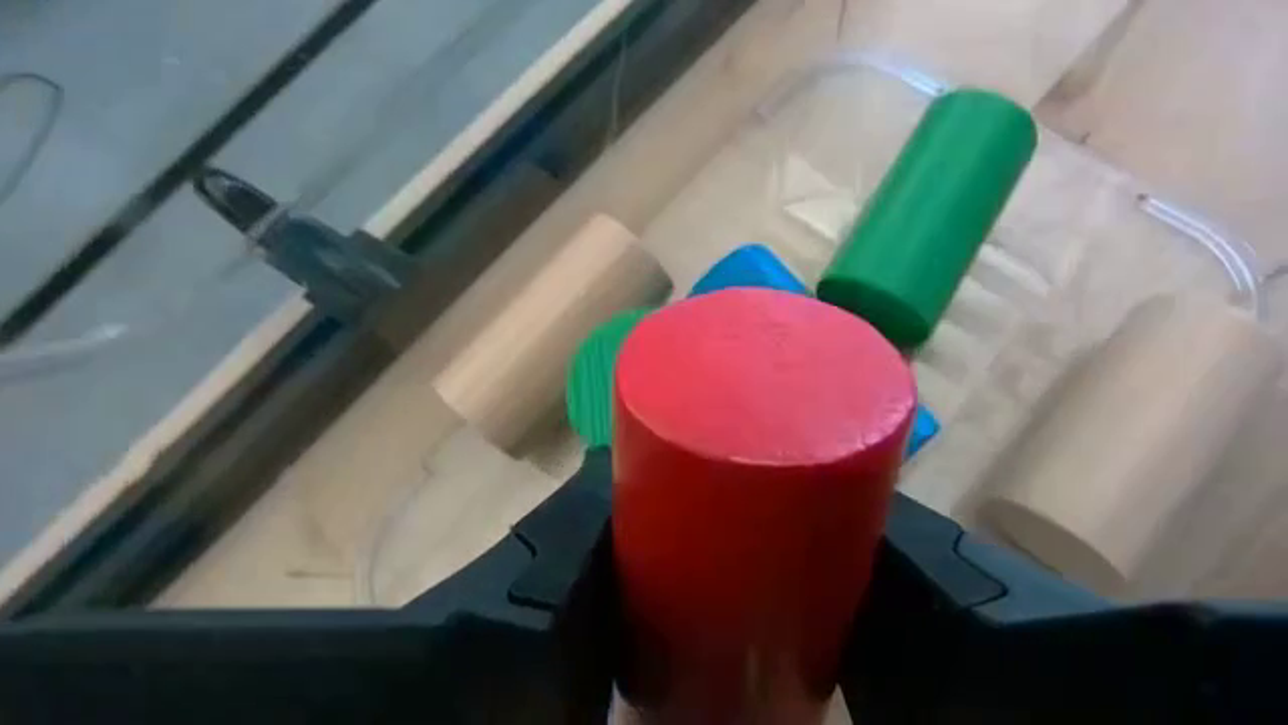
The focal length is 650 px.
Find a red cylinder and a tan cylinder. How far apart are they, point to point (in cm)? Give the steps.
Red cylinder: at (763, 486), depth: about 5.6 cm
Tan cylinder: at (548, 329), depth: about 15.7 cm
Difference across the image: about 3.9 cm
Depth difference = 15.7 - 5.6 = 10.1 cm
Distance = sqrt(difference across the image^2 + depth difference^2) = sqrt(3.9^2 + 10.1^2) = 10.8 cm
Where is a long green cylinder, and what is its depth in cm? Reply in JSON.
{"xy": [928, 208], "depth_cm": 15.4}
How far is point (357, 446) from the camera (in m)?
0.191
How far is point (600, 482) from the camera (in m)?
0.090
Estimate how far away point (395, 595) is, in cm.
17.2
